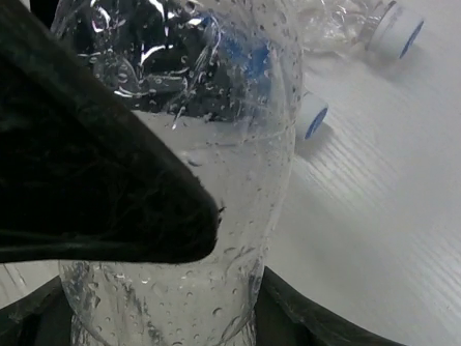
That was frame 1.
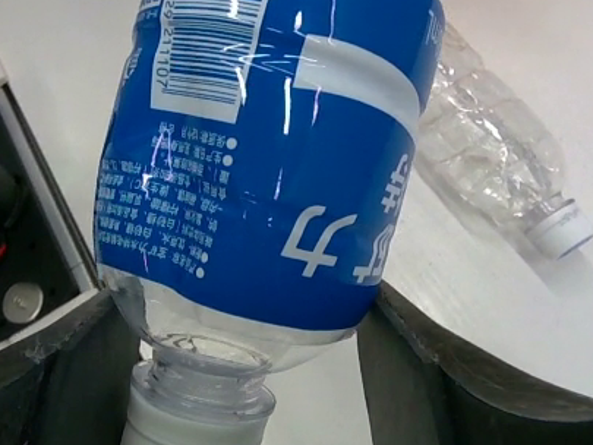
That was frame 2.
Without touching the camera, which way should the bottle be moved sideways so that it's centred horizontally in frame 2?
left
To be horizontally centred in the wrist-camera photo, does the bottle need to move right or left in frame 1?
left
